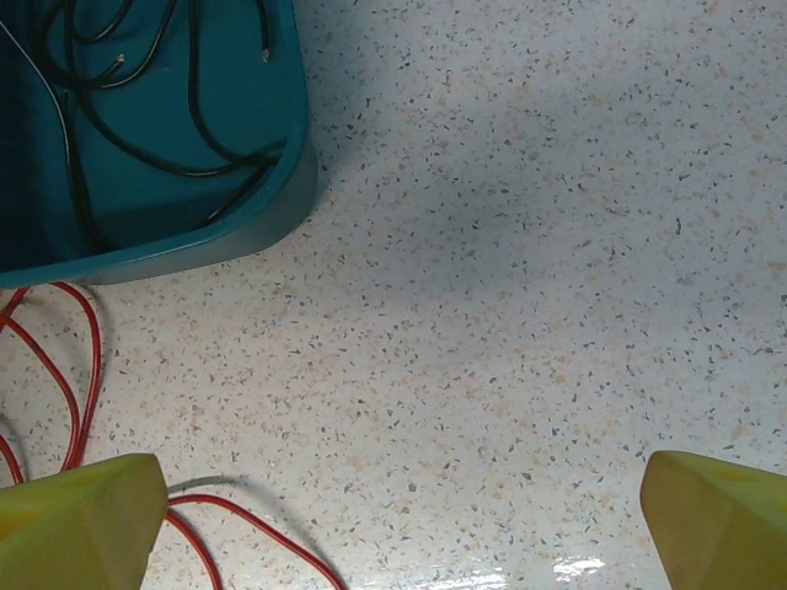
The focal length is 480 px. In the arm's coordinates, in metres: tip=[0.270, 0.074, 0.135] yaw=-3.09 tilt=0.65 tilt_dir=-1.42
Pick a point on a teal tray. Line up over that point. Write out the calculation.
Teal tray: at (255, 103)
Where the gripper would land: (423, 428)
Offset right in the image ≈ -0.081 m
Offset up in the image ≈ 0.158 m
Image right, in the arm's axes = (cos(yaw), sin(yaw)) = (cos(-3.09), sin(-3.09)) = (-0.999, -0.052)
Image up, in the arm's axes = (-sin(yaw), cos(yaw)) = (0.052, -0.999)
Move = offset right × image right + offset up × image up = -0.081 × (-0.999, -0.052) + 0.158 × (0.052, -0.999) = (0.089, -0.154) m
Target = tip + move = (0.270, 0.074) + (0.089, -0.154) = (0.359, -0.080) m
Length of the move = √(0.089² + (-0.154)²) = 0.178 m
Lined up to begin with (within 0.02 m)? 0.178 ≥ 0.02, so no
